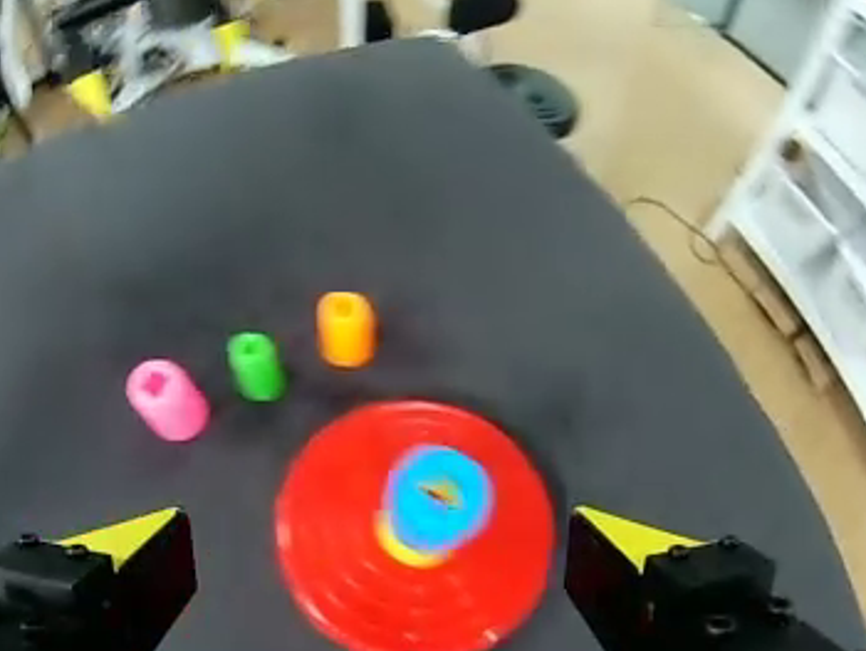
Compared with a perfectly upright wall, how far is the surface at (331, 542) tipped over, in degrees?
87°
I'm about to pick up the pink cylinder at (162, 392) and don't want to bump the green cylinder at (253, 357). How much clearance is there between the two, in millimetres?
23 mm
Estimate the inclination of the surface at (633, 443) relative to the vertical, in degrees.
90°
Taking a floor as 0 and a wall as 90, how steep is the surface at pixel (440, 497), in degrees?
15°
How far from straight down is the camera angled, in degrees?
32°
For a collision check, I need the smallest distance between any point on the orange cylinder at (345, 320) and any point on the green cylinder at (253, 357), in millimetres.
33 mm
